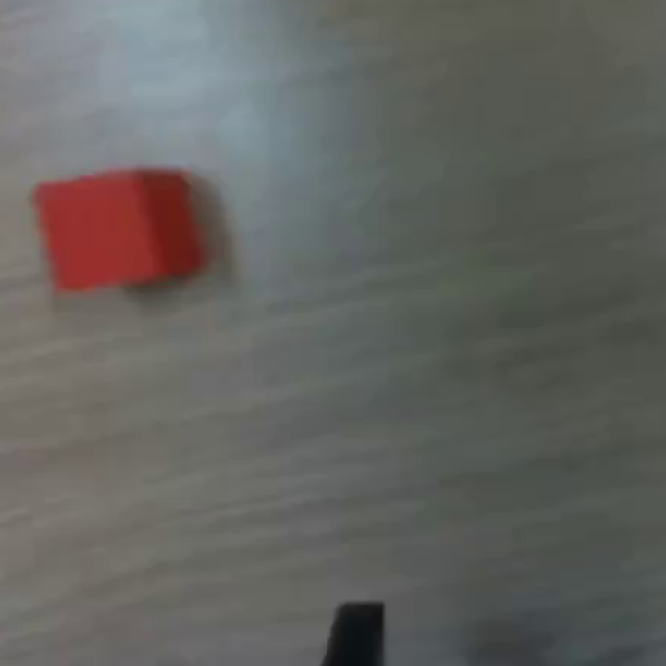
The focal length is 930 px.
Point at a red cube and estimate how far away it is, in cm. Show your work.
Position in the image: (118, 227)
Opposite edges: (45, 242), (192, 216)
Size in the image = √((192 - 45)² + (242 - 216)²) = 149 px
Actual size ≈ 3.3 cm
Distance from the camera = focal length × actual size / size in the image = 930 × 3.3 / 149 = 20.6 cm
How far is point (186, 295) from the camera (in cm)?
23.7
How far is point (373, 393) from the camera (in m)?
0.236
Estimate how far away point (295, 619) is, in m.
0.246
